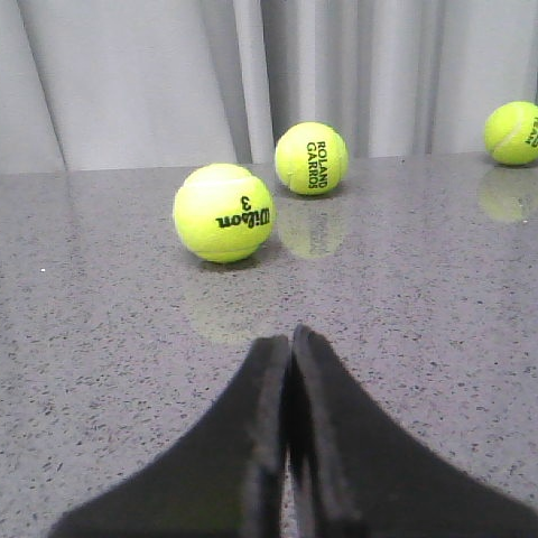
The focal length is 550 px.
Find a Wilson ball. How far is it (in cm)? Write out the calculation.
Location: (222, 212)
Edge pixels: (173, 213), (275, 213)
Span in pixels = 275 - 173 = 102 px
Physical span ≈ 6.7 cm
Distance = focal length × physical span / span in pixels = 550 × 6.7 / 102 = 36.1 cm
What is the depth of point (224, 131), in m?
0.64
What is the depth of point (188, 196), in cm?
35.5
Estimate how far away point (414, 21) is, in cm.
59.5
